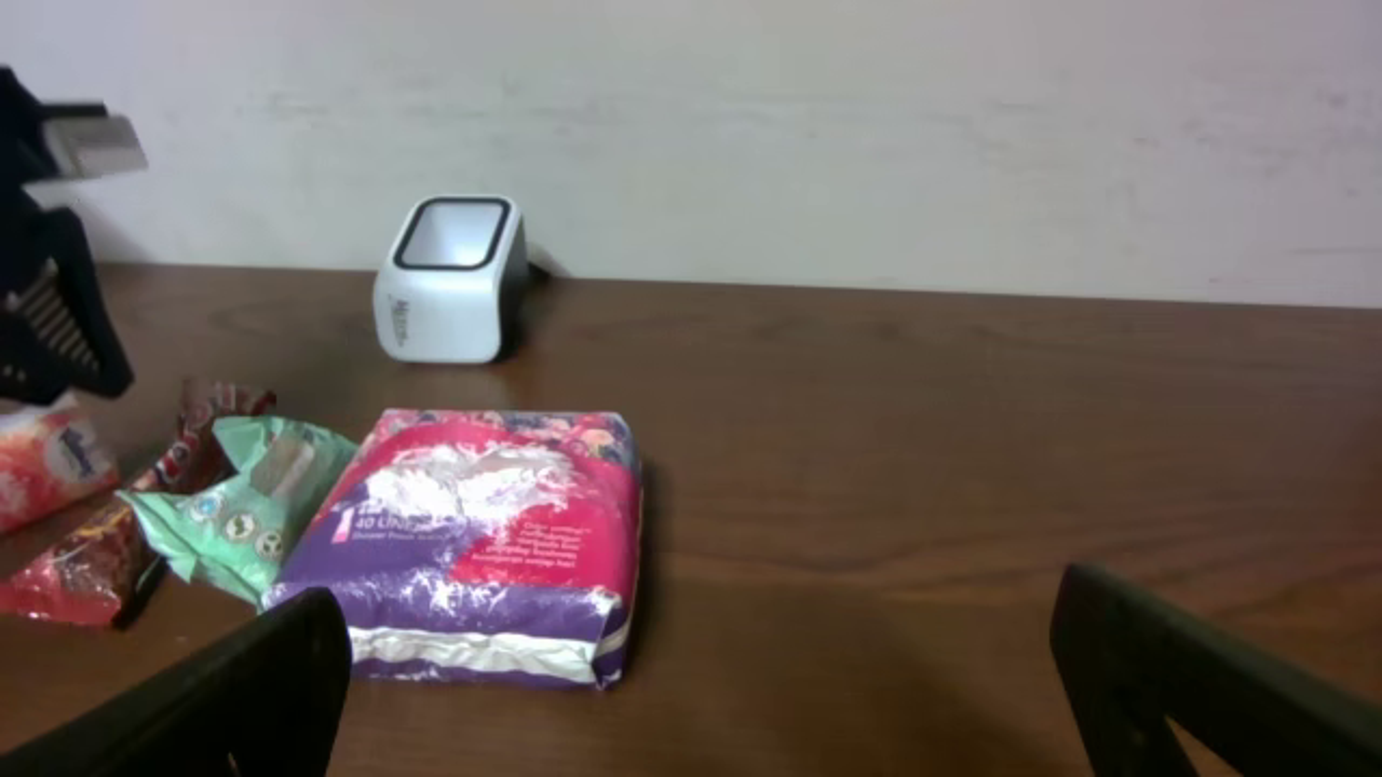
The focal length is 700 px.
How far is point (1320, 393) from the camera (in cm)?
45.5
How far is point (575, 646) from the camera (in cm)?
24.9
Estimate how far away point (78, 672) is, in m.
0.281
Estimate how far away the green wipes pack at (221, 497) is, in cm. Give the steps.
Physical size ≈ 8.0 cm
Edges: (175, 571), (272, 417)
Size in the image = √((272 - 175)² + (571 - 417)²) = 182 px
Depth = focal length · physical size / size in the image = 700 · 8.0 / 182 = 30.8 cm
